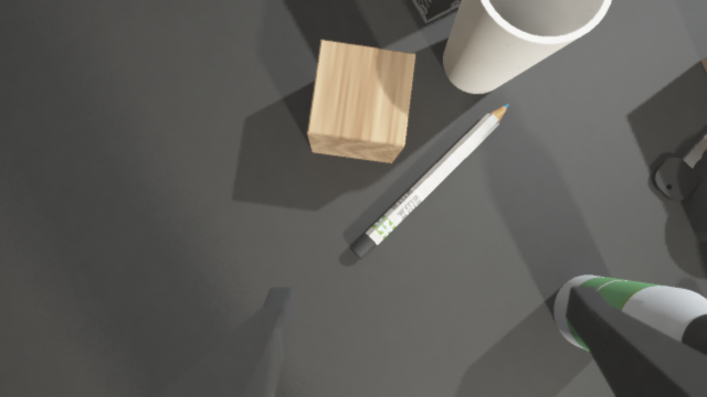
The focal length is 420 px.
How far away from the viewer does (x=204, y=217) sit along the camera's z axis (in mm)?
268

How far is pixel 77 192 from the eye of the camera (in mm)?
266

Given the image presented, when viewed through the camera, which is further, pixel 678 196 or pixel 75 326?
pixel 678 196

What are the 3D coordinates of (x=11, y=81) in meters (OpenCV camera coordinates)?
(-0.220, -0.076, 0.271)

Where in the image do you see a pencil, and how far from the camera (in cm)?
(428,183), 26.6 cm

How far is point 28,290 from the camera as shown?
0.26m

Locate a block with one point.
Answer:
(360, 102)

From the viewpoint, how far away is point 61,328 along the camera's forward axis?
0.26 meters

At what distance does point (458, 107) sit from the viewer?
0.28 m

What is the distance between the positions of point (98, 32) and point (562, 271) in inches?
13.46

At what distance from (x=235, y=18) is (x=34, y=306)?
0.22 m

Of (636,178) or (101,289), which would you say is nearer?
(101,289)

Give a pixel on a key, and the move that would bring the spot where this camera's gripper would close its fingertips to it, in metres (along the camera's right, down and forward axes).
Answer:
(678,173), offset (0.196, -0.045, 0.164)

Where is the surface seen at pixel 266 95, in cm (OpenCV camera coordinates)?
(-5.7, -6.8, 27.7)

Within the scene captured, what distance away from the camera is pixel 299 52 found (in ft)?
0.92

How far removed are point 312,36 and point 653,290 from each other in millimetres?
245

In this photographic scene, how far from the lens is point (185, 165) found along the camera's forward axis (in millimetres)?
271

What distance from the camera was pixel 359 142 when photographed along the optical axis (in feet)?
0.76

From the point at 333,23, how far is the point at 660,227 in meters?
0.26

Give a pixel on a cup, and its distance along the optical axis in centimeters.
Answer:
(506,49), 20.4 centimeters
